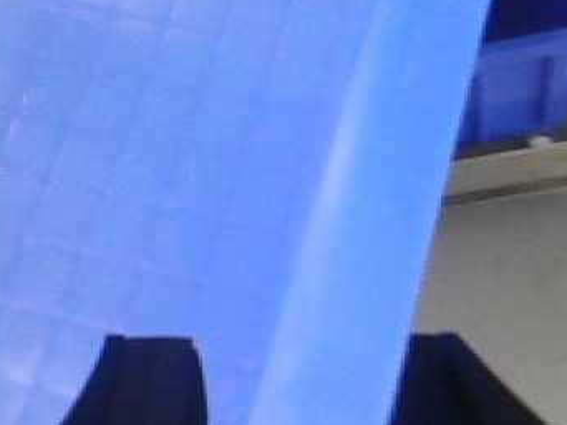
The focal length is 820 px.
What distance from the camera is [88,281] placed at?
10.32 inches

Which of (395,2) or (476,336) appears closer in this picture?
(395,2)

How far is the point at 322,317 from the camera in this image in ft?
0.47

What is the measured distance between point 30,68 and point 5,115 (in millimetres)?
19

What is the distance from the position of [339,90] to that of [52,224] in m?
0.11

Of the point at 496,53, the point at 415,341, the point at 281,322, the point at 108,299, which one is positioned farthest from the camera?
the point at 496,53

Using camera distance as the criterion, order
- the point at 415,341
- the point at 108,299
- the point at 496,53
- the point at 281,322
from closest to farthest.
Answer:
1. the point at 415,341
2. the point at 281,322
3. the point at 108,299
4. the point at 496,53

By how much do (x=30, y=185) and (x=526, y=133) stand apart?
0.80 m

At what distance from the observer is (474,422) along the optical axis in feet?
0.30

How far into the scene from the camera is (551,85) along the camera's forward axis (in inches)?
35.39

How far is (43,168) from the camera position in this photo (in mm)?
269

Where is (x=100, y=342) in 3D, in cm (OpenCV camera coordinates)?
(-6.1, 4.3, 27.6)

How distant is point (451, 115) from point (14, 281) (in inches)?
6.42

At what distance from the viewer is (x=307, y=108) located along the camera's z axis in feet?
0.94

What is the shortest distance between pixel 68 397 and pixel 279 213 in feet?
0.30

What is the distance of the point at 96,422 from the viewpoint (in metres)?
0.09

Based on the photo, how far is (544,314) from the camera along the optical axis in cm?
101.8

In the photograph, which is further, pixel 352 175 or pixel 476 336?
pixel 476 336

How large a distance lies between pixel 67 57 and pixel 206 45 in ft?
0.16

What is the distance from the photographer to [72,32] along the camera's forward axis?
0.28 metres

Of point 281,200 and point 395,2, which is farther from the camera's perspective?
point 281,200

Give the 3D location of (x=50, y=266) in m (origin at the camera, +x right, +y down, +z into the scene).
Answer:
(-0.075, 0.017, 0.266)

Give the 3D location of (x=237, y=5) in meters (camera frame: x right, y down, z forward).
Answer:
(-0.017, -0.075, 0.293)
